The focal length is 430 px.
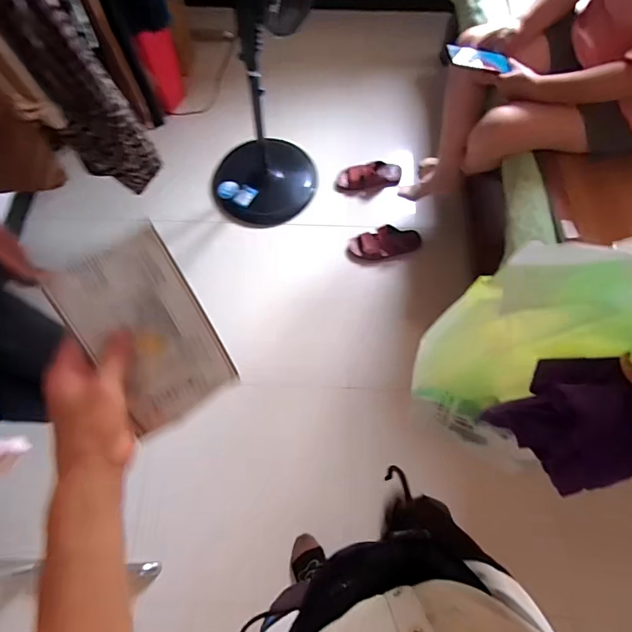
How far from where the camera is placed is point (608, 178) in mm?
1031

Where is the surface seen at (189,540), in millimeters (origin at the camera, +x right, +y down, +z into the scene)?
(-367, 654, 1257)

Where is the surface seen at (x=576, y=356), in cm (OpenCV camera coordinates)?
(24.6, 3.8, 40.8)

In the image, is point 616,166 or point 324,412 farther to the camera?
point 324,412

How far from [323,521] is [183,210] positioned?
111.9 centimetres

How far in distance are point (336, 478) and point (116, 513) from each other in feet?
3.727

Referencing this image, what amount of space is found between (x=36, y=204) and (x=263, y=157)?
0.812m

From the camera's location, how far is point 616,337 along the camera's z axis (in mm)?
369

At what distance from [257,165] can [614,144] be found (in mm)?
1044

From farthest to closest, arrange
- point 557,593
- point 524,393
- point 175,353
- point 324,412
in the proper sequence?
point 324,412, point 557,593, point 524,393, point 175,353

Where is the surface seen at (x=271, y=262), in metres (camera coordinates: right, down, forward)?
(-0.160, -0.191, 1.535)

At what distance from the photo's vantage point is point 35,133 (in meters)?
0.772

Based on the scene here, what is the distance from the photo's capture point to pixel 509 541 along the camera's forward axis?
45.62 inches

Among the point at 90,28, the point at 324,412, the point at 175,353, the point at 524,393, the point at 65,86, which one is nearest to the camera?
the point at 175,353

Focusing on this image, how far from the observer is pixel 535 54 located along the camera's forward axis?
1100 mm

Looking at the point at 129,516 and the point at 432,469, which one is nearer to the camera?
the point at 129,516

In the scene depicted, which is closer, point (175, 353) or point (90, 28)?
point (175, 353)

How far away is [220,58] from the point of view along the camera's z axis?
190.2cm

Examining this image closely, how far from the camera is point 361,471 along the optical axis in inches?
54.44

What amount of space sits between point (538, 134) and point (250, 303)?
3.191 ft

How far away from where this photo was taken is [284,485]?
54.60 inches

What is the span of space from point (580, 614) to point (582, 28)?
1421 mm

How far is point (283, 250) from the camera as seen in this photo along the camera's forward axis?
154.9cm
